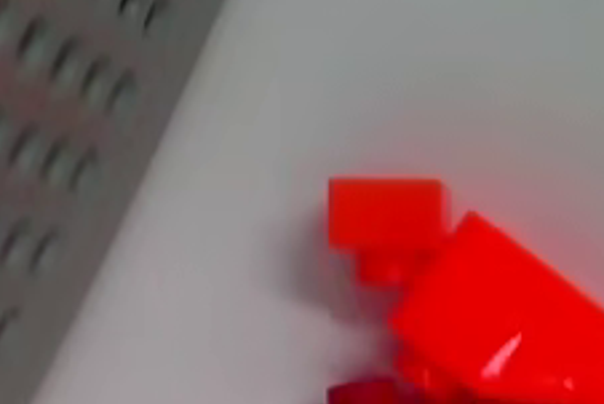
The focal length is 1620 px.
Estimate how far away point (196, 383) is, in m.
0.227
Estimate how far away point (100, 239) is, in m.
0.213
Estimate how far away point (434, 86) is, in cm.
23.4
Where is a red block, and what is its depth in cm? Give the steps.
Location: (485, 314)
Edge pixels: (479, 395), (566, 280)
Apparent size = sqrt((566 - 479)^2 + (395 - 280)^2) = 144 px
Real size ≈ 1.9 cm
Depth = focal length * real size / apparent size = 1620 * 1.9 / 144 = 21.4 cm
